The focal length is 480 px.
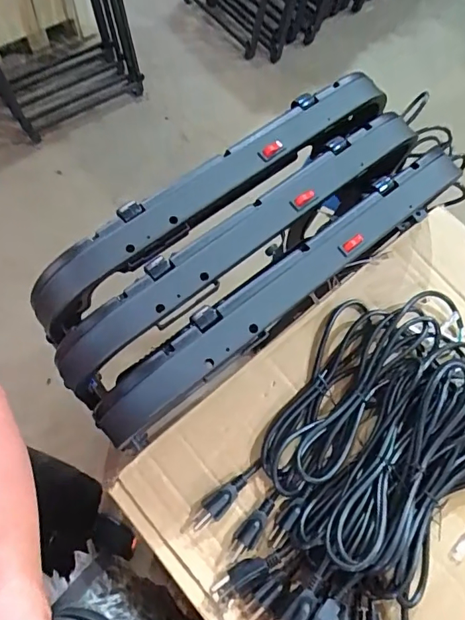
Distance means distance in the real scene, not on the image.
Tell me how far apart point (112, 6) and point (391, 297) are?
224.8cm

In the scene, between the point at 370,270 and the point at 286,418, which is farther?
the point at 370,270

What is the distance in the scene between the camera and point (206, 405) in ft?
1.768

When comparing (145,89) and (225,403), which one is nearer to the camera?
(225,403)

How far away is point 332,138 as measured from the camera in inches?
20.02

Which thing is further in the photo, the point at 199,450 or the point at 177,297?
the point at 199,450

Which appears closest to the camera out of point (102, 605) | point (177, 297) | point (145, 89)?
point (177, 297)

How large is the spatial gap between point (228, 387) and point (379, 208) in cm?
25.1

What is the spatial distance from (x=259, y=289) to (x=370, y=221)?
136mm

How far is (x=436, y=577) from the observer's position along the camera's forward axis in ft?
1.572

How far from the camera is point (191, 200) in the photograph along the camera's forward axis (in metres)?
0.466

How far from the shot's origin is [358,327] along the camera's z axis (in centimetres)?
56.9

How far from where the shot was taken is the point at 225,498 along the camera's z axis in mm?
485

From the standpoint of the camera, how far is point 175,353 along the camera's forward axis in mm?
412

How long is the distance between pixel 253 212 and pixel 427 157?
7.68 inches

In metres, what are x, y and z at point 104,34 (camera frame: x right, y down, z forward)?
(-0.650, -1.399, 2.441)

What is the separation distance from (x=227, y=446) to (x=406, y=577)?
0.210 meters

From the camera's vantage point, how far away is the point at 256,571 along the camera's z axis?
0.457 metres

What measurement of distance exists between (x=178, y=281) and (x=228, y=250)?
0.184 feet

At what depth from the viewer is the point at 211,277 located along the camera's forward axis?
17.70 inches

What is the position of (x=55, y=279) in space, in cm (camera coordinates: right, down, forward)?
(-16.9, -2.9, 46.0)

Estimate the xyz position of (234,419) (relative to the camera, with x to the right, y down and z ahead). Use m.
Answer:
(0.002, 0.122, 0.534)

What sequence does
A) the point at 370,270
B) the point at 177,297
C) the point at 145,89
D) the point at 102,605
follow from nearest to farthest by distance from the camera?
1. the point at 177,297
2. the point at 102,605
3. the point at 370,270
4. the point at 145,89
